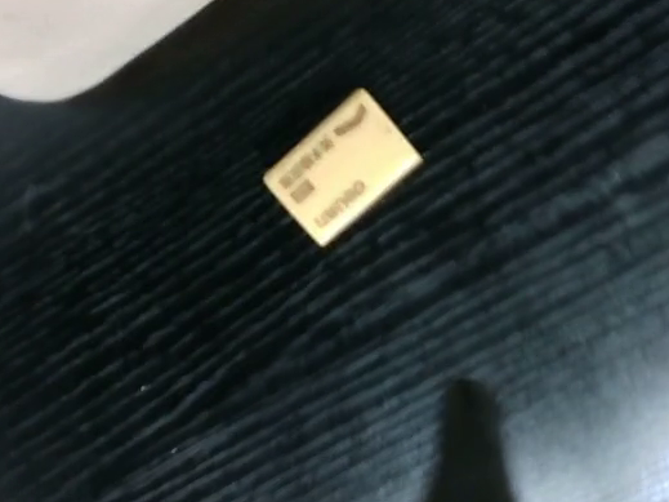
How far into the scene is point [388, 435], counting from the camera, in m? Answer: 0.198 m
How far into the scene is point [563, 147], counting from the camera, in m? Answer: 0.181 m
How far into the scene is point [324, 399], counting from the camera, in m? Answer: 0.197 m
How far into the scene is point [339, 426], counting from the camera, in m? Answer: 0.198 m
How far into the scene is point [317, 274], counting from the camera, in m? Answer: 0.192 m
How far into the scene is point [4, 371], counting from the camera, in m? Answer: 0.205 m
